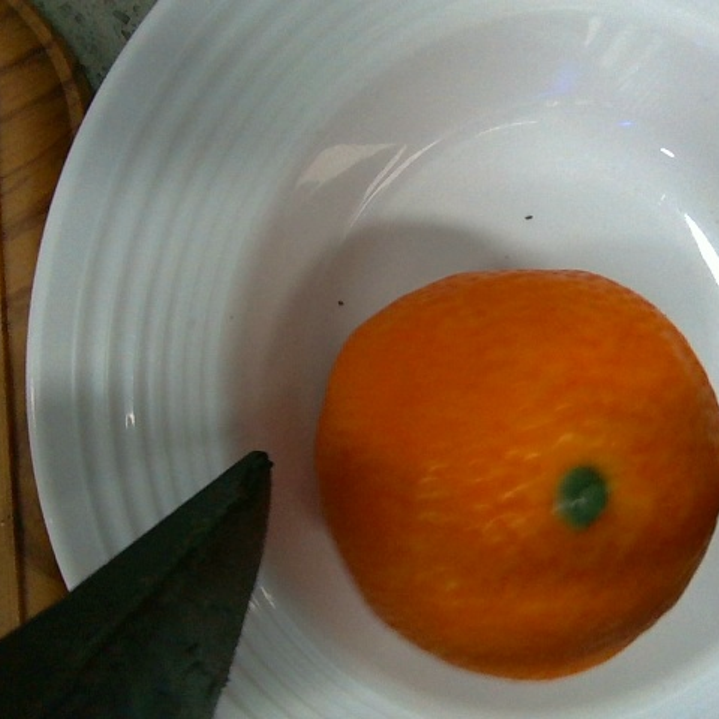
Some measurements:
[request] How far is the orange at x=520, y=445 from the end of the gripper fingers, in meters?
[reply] Approximately 0.021 m
